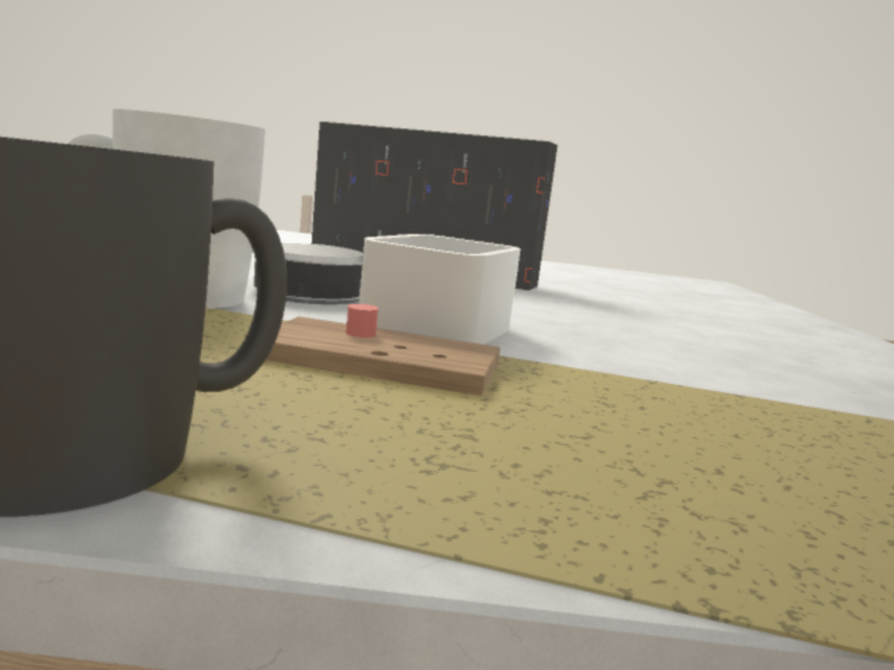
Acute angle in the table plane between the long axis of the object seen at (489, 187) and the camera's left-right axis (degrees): 22 deg
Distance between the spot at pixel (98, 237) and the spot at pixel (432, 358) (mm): 193 millimetres
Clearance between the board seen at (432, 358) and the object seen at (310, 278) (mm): 92 millimetres
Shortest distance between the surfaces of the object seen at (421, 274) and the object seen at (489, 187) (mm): 199 millimetres
